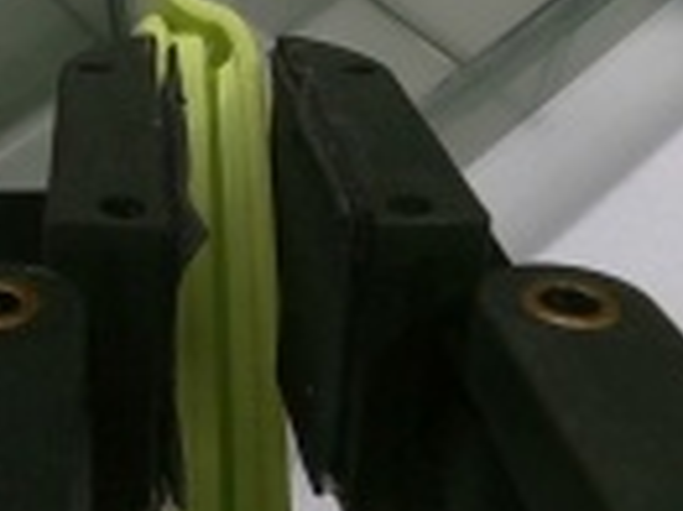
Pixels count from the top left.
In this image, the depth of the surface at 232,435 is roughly 3.6 inches.
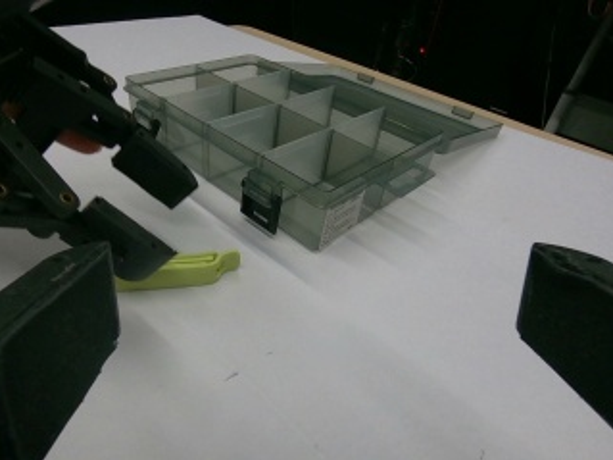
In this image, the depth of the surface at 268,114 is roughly 11.3 inches.
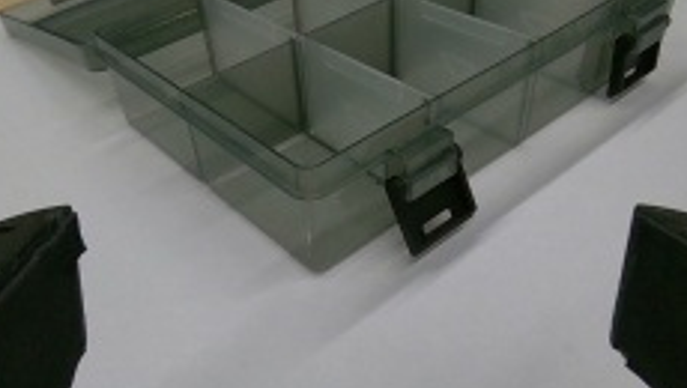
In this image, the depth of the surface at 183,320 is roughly 7.3 inches.
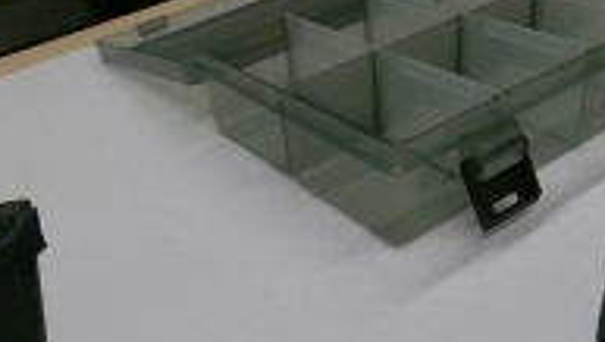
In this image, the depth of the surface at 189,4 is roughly 21.4 inches.
